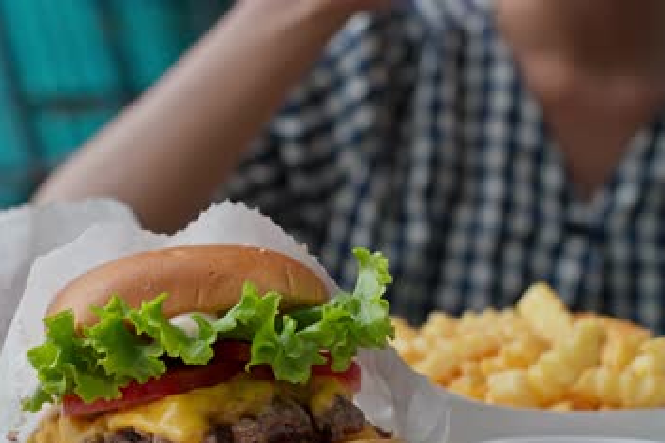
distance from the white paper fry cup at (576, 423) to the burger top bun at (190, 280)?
195 mm.
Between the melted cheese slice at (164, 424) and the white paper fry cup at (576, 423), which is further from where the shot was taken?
The white paper fry cup.
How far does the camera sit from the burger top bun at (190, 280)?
620 mm.
